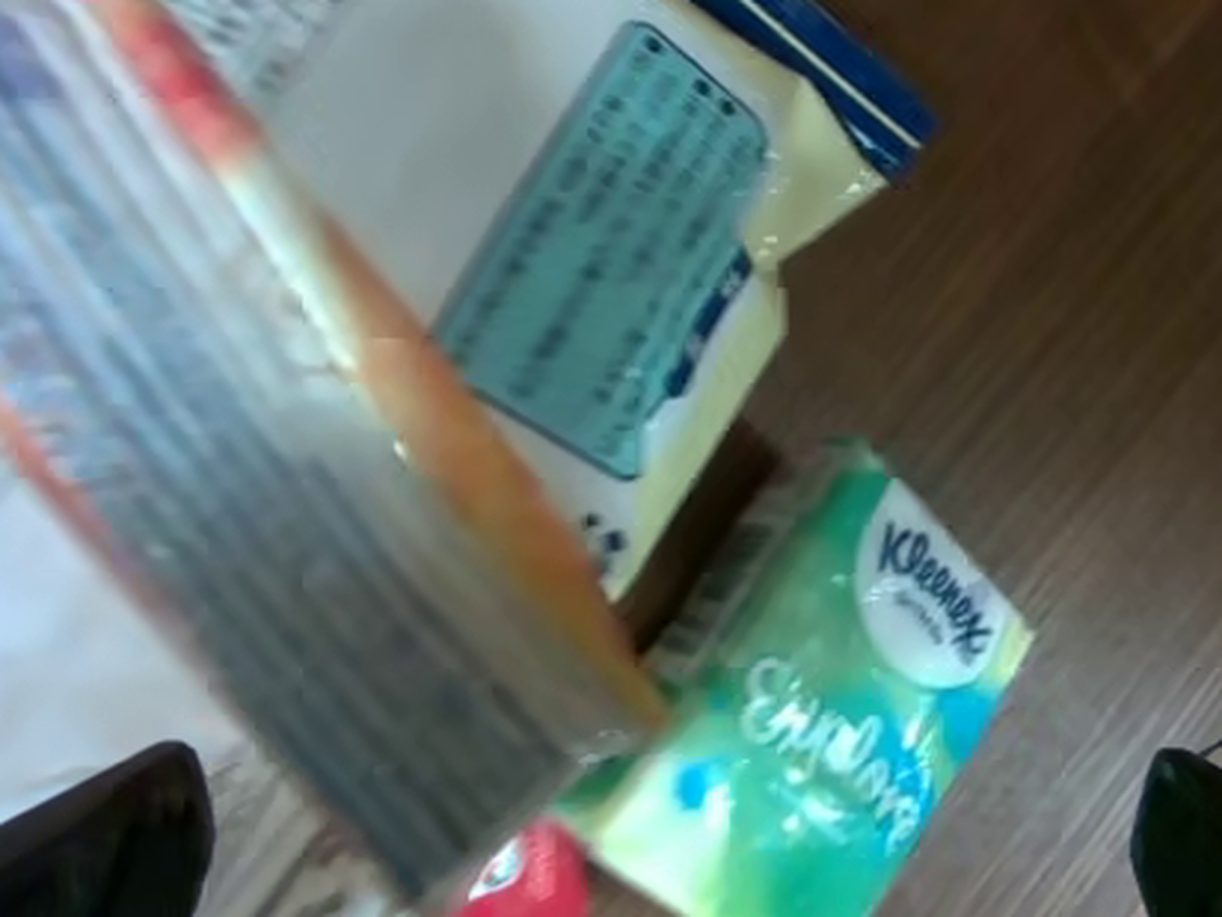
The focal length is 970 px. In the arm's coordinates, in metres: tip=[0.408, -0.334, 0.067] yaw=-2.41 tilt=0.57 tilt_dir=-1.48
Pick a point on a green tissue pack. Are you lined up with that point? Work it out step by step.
Green tissue pack: pixel (876, 710)
Going straight down, the gripper lands at: (519, 655)
Offset right in the picture ≈ 0.050 m
Offset up in the picture ≈ -0.006 m
Picture right, in the arm's axes = (cos(yaw), sin(yaw)) = (cos(-2.41), sin(-2.41)) = (-0.744, -0.668)
Picture up, in the arm's axes = (-sin(yaw), cos(yaw)) = (0.668, -0.744)
Move = offset right × picture right + offset up × picture up = 0.050 × (-0.744, -0.668) + (-0.006) × (0.668, -0.744) = (-0.041, -0.029) m
New position = tip + move = (0.408, -0.334) + (-0.041, -0.029) = (0.367, -0.363) m
Length of the move = √((-0.041)² + (-0.029)²) = 0.050 m
Lined up (within 0.02 m)? 0.050 ≥ 0.02, so no
